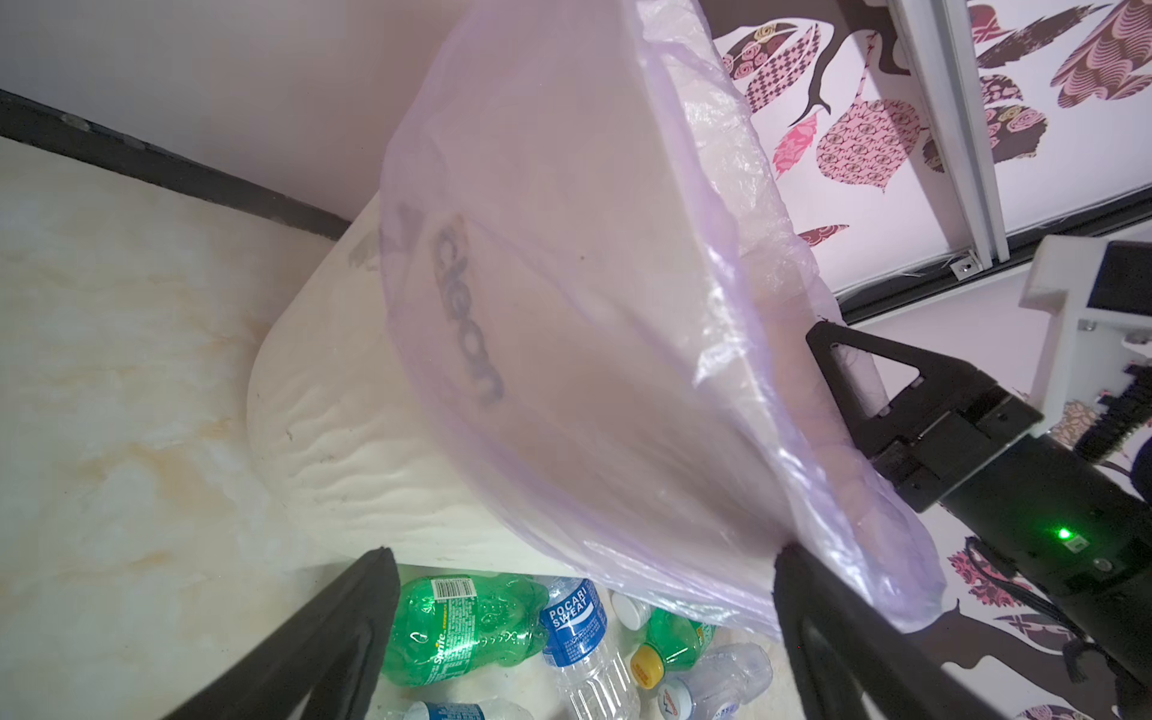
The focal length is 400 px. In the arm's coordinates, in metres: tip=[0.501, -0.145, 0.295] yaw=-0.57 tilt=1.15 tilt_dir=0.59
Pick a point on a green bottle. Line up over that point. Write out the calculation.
Green bottle: pixel (678, 641)
Going straight down, the gripper lands at: (309, 591)
Offset right in the picture ≈ 0.342 m
Offset up in the picture ≈ -0.044 m
Picture right, in the arm's axes = (cos(yaw), sin(yaw)) = (cos(-0.57), sin(-0.57)) = (0.842, -0.540)
Picture up, in the arm's axes = (-sin(yaw), cos(yaw)) = (0.540, 0.842)
Move = offset right × picture right + offset up × picture up = 0.342 × (0.842, -0.540) + (-0.044) × (0.540, 0.842) = (0.264, -0.222) m
Target = tip + move = (0.501, -0.145) + (0.264, -0.222) = (0.765, -0.367) m
Length of the move = √(0.264² + (-0.222)²) = 0.345 m
Lined up before the move (within 0.02 m)? 0.345 ≥ 0.02, so no
